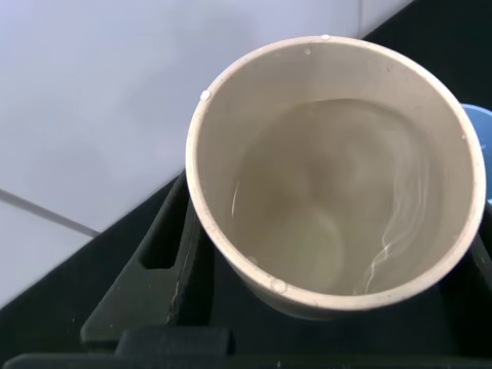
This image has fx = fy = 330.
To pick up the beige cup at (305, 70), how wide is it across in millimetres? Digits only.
70
